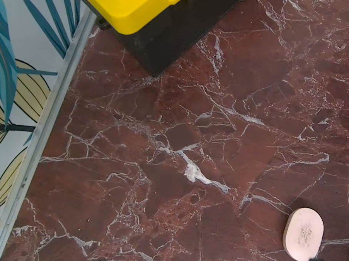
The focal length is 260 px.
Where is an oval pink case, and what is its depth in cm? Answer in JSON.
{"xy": [303, 234], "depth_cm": 31.1}
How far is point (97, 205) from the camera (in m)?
0.355
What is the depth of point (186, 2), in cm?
31.4
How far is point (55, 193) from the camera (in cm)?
36.1
